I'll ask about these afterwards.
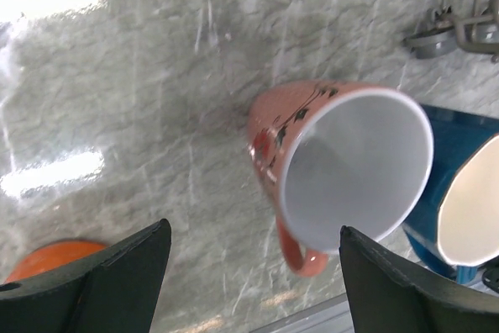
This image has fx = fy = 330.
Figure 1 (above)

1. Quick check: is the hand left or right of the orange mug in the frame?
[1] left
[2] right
1
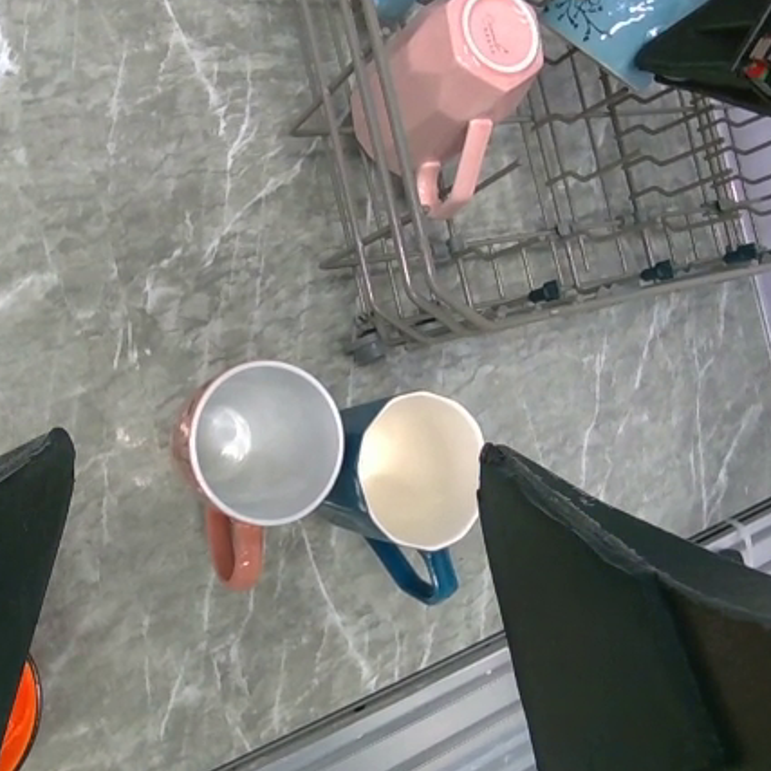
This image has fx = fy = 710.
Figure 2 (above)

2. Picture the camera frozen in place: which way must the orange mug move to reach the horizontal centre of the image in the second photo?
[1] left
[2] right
2
